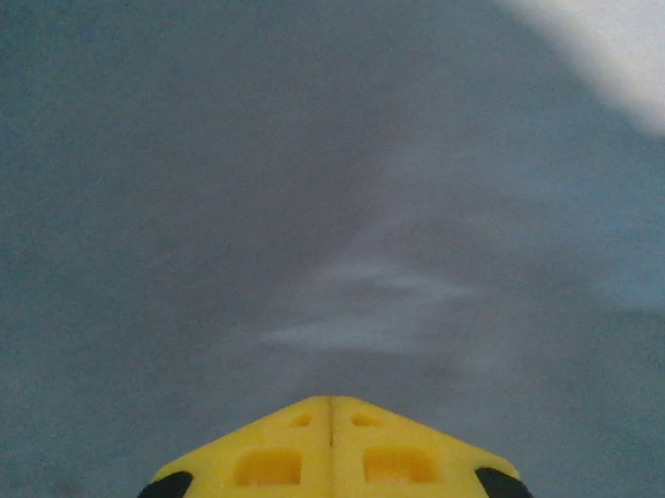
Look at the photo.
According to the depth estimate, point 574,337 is 10.3 inches from the camera.
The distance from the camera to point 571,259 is 9.8 inches.
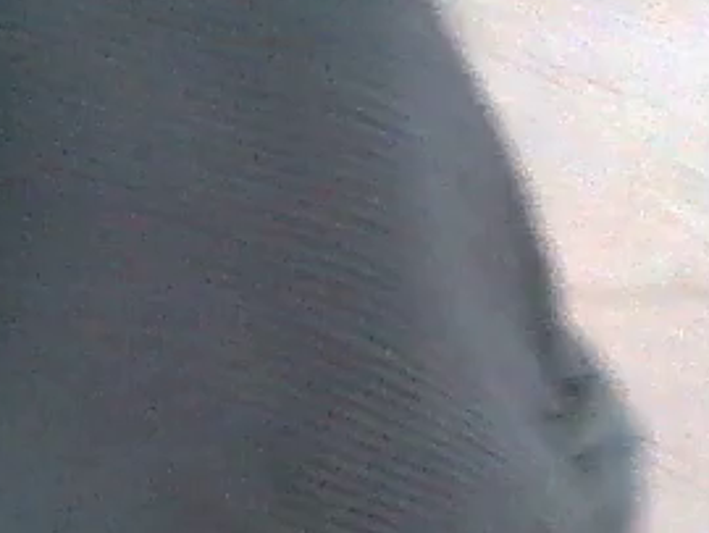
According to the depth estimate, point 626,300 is 13.2 inches from the camera.
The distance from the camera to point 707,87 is 15.1 inches.
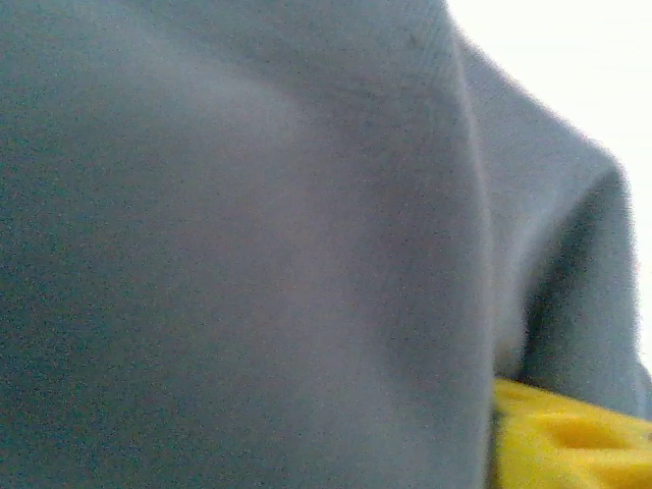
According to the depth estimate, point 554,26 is 7.5 inches from the camera.
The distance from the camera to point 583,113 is 7.0 inches.
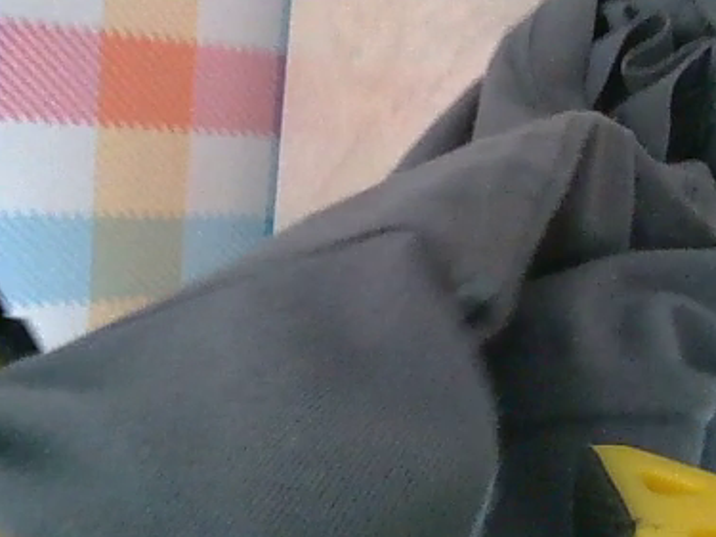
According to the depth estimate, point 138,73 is 28.6 inches from the camera.
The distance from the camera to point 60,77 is 27.4 inches.
